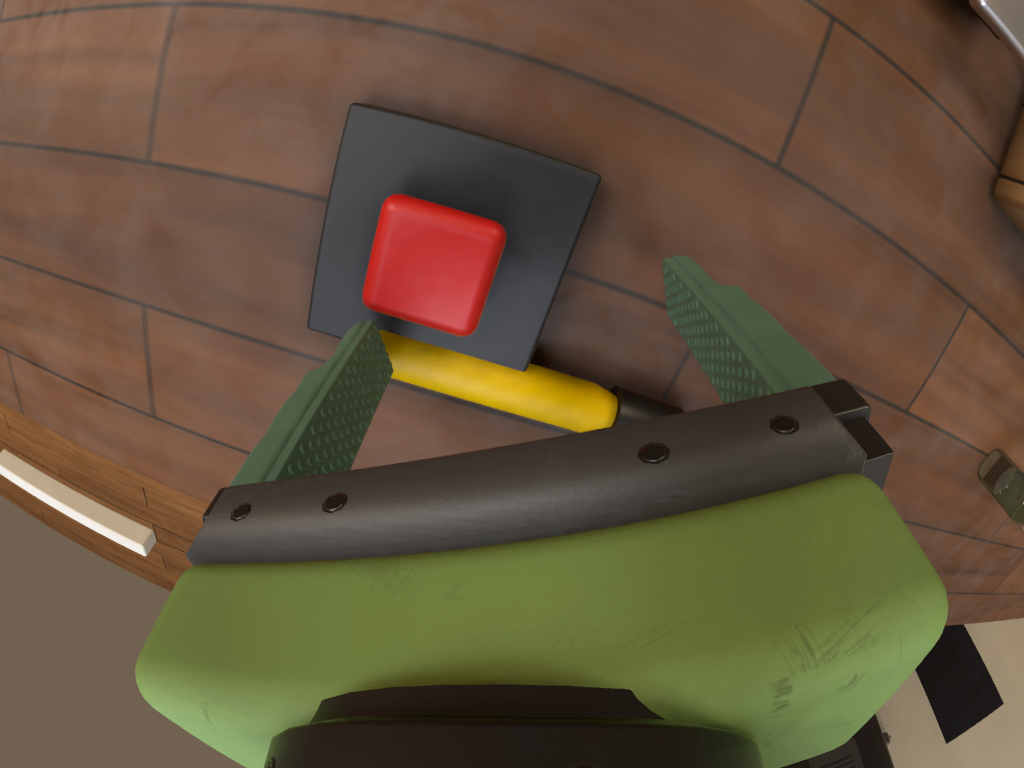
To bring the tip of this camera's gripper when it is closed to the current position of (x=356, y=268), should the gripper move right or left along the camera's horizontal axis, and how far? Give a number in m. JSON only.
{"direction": "left", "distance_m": 0.067}

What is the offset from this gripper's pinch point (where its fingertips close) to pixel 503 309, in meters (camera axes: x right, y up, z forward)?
(-0.007, 0.005, 0.015)

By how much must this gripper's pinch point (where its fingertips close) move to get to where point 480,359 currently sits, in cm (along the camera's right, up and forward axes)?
(-1.7, -1.5, 2.6)

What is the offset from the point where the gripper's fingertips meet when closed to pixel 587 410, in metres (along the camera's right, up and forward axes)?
(0.030, -0.037, 0.031)

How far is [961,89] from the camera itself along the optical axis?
142 mm

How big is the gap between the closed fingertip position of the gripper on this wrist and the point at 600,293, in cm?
4.8

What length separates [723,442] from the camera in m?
0.066

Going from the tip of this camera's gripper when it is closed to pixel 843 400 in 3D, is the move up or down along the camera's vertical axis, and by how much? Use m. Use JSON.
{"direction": "down", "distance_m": 0.029}

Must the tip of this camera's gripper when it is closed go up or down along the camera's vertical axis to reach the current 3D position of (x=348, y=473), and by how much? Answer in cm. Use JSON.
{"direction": "down", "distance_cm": 4.1}

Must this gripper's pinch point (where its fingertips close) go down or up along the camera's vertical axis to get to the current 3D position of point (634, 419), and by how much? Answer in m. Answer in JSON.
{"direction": "down", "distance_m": 0.042}

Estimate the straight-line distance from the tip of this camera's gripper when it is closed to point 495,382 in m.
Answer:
0.037

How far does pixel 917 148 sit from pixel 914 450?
20.1 cm

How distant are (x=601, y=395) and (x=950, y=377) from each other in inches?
9.47

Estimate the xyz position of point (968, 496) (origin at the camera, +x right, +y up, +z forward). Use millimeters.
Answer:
(388, -96, 282)

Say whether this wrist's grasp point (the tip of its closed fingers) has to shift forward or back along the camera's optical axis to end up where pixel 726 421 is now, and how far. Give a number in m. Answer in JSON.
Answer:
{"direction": "back", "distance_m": 0.114}

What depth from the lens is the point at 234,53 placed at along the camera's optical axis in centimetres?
15.6

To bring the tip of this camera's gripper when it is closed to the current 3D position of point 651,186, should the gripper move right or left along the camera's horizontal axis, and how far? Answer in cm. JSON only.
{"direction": "right", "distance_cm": 5.4}

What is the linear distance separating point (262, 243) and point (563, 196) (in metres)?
0.138

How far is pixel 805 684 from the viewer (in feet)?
0.117

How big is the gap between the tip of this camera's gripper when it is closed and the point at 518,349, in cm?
2.6
